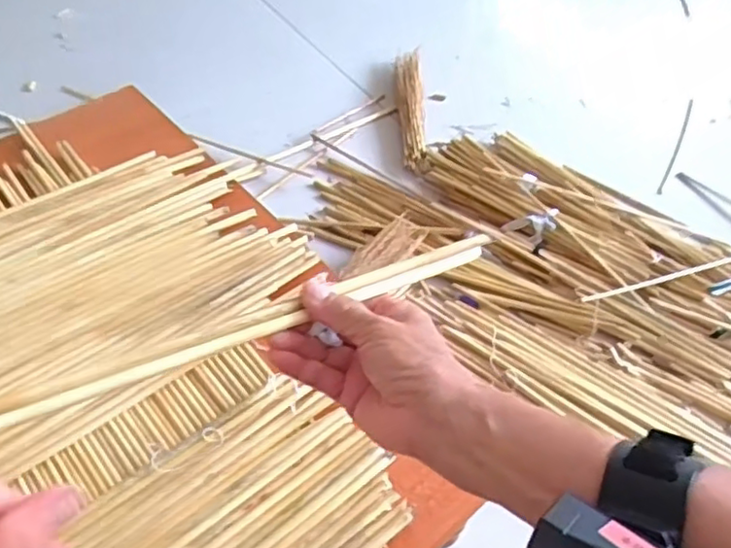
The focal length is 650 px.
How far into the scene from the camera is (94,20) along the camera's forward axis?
1320 mm

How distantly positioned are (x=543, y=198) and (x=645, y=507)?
0.779 m

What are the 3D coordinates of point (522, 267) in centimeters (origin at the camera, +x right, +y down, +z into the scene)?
(22.8, -0.9, 94.6)

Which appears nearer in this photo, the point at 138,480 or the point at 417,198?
the point at 138,480

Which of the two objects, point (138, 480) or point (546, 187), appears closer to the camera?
point (138, 480)

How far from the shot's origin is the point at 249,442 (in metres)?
0.534

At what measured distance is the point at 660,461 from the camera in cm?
29.0

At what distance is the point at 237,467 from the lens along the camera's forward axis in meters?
0.521

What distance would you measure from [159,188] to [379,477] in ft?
1.327

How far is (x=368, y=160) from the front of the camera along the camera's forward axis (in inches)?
43.01

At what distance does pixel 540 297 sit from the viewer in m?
0.918

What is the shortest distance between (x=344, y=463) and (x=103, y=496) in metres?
0.190

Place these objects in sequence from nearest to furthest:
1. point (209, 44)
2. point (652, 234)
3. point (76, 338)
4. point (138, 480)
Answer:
point (138, 480), point (76, 338), point (652, 234), point (209, 44)

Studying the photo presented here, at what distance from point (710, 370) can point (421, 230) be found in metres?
0.430

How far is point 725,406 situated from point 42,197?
0.857 metres

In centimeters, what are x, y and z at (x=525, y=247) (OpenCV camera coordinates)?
(23.6, -3.9, 95.8)

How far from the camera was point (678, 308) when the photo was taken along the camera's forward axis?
0.903m

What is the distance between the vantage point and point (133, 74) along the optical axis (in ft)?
4.077

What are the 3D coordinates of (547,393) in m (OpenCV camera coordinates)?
(0.227, 0.150, 0.811)

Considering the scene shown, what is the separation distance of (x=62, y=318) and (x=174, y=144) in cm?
26.7

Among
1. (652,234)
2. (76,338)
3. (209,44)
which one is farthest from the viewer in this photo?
(209,44)

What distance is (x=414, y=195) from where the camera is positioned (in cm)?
103.8

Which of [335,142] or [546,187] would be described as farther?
[335,142]
